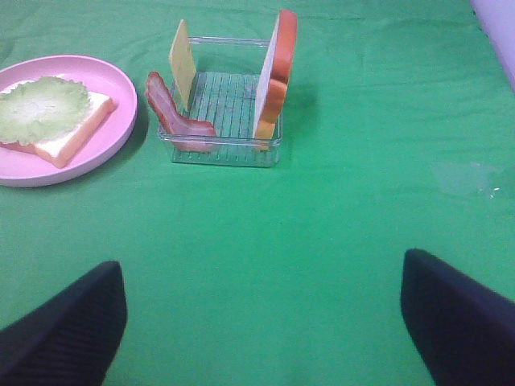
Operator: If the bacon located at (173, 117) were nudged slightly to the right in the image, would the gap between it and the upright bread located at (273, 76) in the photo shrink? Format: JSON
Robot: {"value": "yes"}
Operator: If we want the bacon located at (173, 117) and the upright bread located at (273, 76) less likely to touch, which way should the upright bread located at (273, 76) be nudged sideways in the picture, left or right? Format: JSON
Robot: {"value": "right"}
